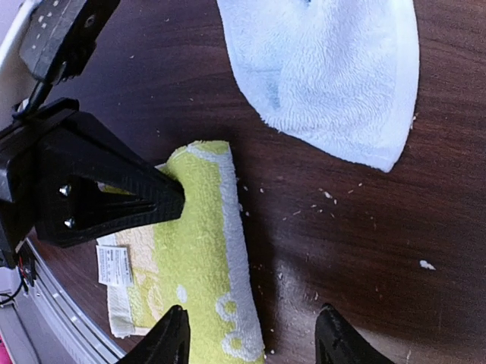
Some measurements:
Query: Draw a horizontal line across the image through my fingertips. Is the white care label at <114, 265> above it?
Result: yes
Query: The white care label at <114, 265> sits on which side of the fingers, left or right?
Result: left
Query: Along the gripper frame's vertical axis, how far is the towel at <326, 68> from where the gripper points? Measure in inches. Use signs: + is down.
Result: -3.6
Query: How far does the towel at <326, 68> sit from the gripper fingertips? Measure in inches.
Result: 4.4
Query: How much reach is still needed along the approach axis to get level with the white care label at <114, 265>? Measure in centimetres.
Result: 6.5
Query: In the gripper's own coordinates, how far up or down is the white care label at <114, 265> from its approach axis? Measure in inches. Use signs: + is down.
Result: 1.5
